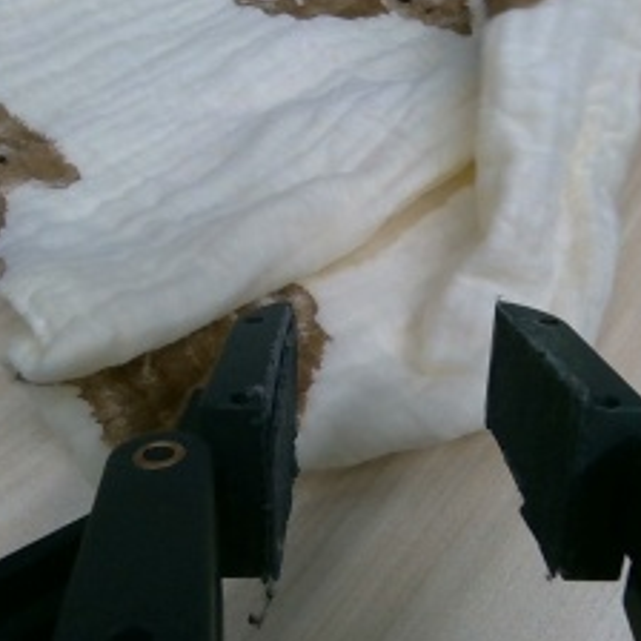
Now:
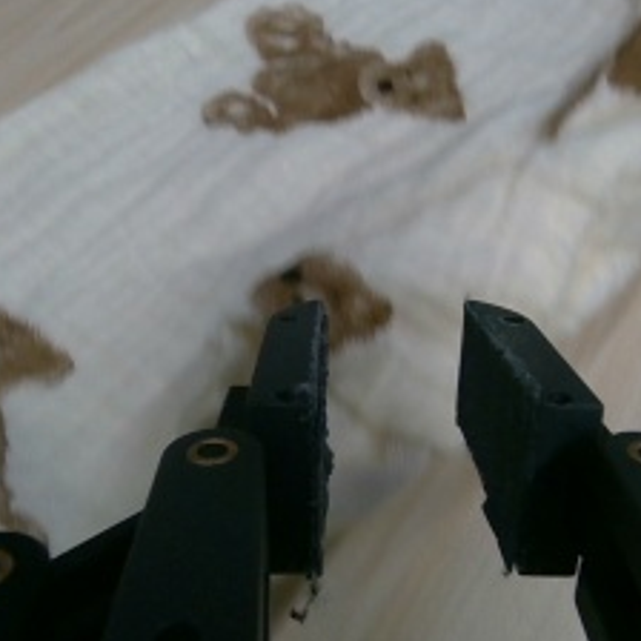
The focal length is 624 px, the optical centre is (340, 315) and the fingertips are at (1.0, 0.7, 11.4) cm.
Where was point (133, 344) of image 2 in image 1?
[138, 167]
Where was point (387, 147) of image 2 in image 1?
[399, 46]
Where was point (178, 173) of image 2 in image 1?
[205, 37]
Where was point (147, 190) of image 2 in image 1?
[174, 47]
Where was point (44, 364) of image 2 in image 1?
[53, 170]
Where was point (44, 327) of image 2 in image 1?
[59, 142]
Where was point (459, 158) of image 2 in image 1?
[464, 67]
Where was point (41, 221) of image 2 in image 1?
[71, 58]
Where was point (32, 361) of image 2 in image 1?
[43, 166]
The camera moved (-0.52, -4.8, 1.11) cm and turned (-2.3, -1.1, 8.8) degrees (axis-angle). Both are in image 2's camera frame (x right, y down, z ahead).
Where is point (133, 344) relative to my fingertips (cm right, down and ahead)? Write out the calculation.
In image 1: (138, 167)
Lens distortion: small
Without the rotation = (138, 167) rotated by (2.3, 1.1, -8.8) degrees = (127, 173)
Parallax in y = 173 - 344 = -171 px
Pixels from centre = 173 - 315 = -142 px
Depth = (focal length * move down - pixels from centre * move ahead) / parallax = (624 * (-4.8) - (-142) * 1.11) / (-171) = (-2995.2 - (-157.62)) / (-171) = -2837.58 / (-171) = 16.6 cm
Right of the camera = (x - centre x) * depth / focal length = (133 - 340) * 16.6 / 624 = -5.5 cm
Down from the camera = (y - centre y) * depth / focal length = (344 - 315) * 16.6 / 624 = 0.8 cm
Offset = (right, down, depth) - fingertips = (-5.5, 0.8, 16.6) - (1.0, 0.7, 11.4) = (-6.5, 0.1, 5.2) cm
Would the fingertips close on that exact spot? no
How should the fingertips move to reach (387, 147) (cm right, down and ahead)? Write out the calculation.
In image 1: (399, 46)
Lens distortion: small
Without the rotation = (399, 46) rotated by (2.3, 1.1, -8.8) degrees = (368, 8)
Parallax in y = 8 - 147 = -139 px
Pixels from centre = 8 - 315 = -307 px
Depth = (focal length * move down - pixels from centre * move ahead) / parallax = (624 * (-4.8) - (-307) * 1.11) / (-139) = (-2995.2 - (-340.77)) / (-139) = -2654.43 / (-139) = 19.1 cm
Right of the camera = (x - centre x) * depth / focal length = (387 - 340) * 19.1 / 624 = 1.4 cm
Down from the camera = (y - centre y) * depth / focal length = (147 - 315) * 19.1 / 624 = -5.1 cm
Offset = (right, down, depth) - fingertips = (1.4, -5.1, 19.1) - (1.0, 0.7, 11.4) = (0.4, -5.8, 7.7) cm
Would the fingertips close on that exact spot? no
